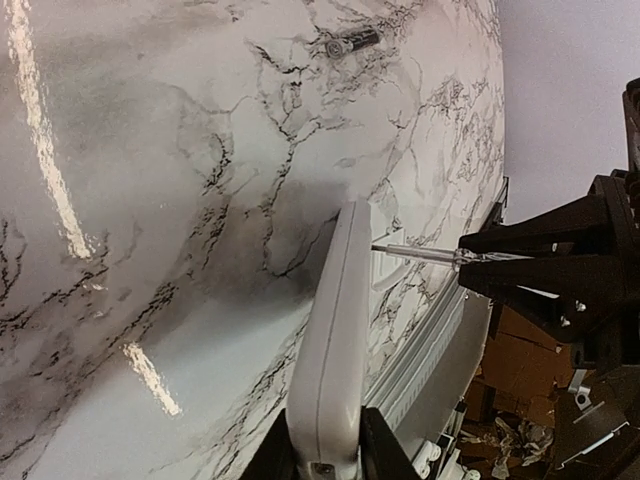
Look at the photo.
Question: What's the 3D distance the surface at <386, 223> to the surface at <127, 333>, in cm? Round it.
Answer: About 17 centimeters

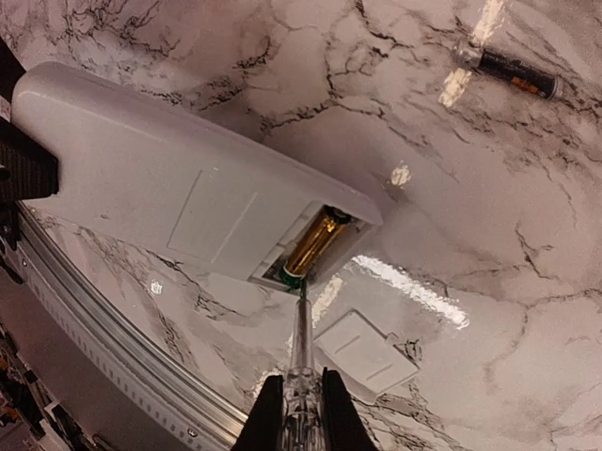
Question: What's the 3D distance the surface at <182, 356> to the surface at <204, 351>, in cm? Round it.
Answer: About 3 centimeters

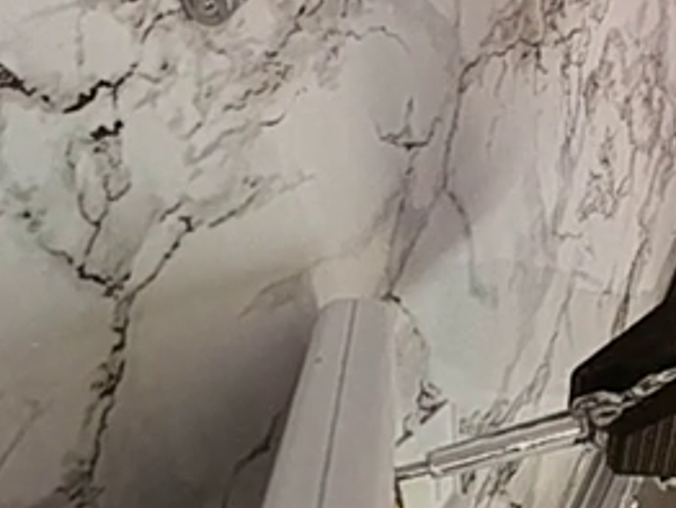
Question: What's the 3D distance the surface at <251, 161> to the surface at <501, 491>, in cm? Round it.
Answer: About 18 centimeters

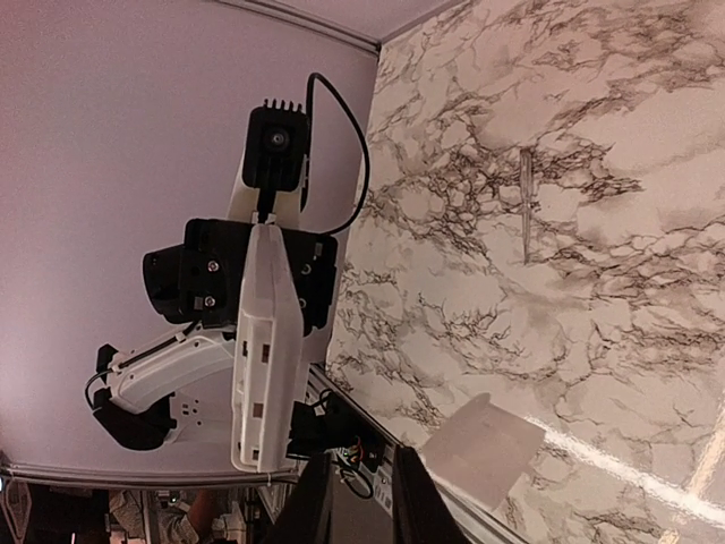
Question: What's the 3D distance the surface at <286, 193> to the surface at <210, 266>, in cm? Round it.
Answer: About 7 centimeters

